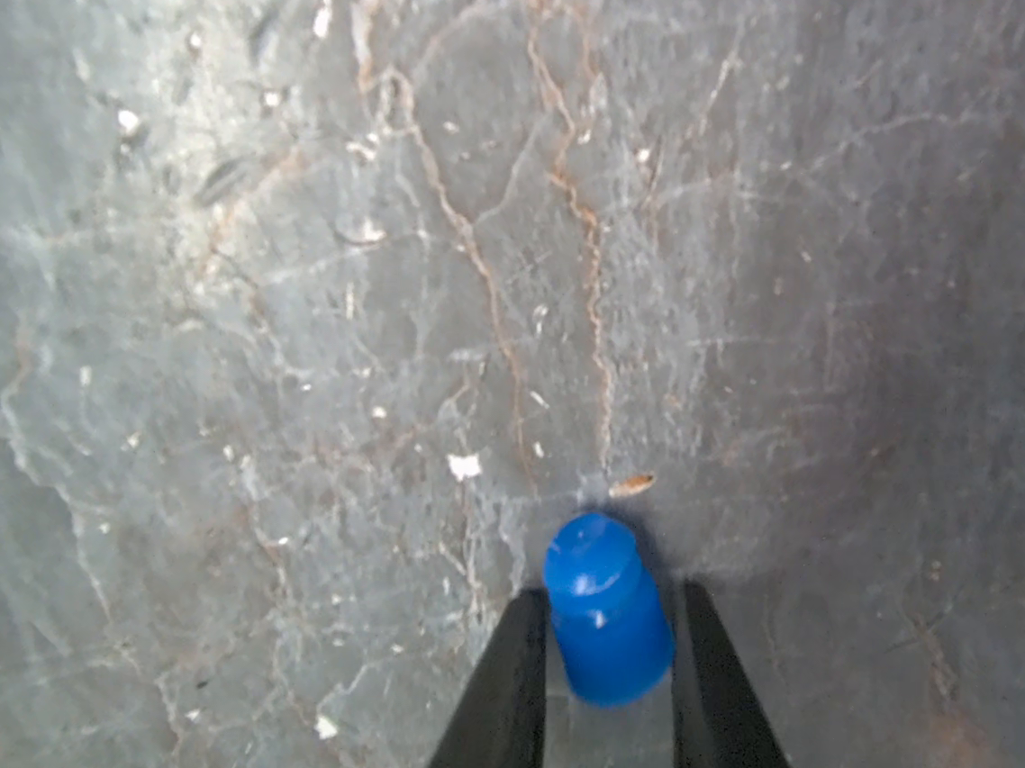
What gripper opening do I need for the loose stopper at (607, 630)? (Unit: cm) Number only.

1.7

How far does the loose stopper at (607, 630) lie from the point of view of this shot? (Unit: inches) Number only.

3.4

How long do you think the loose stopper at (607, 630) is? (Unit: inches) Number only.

1.1

